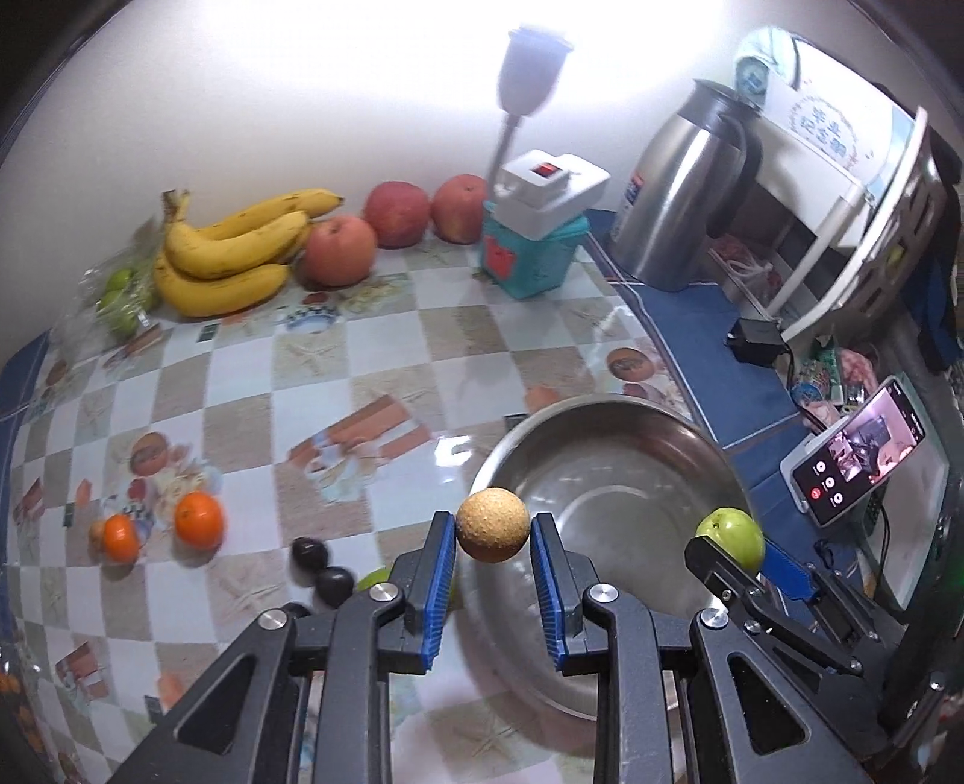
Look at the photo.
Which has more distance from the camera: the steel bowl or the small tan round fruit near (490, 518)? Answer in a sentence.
The steel bowl is the farther one.
